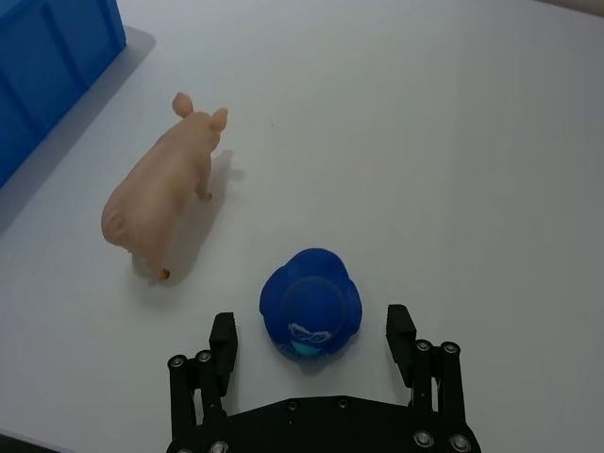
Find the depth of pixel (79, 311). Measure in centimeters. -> 17.8
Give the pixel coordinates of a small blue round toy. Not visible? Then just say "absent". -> (310, 302)
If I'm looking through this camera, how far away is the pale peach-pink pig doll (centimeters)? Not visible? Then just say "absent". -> 16.2
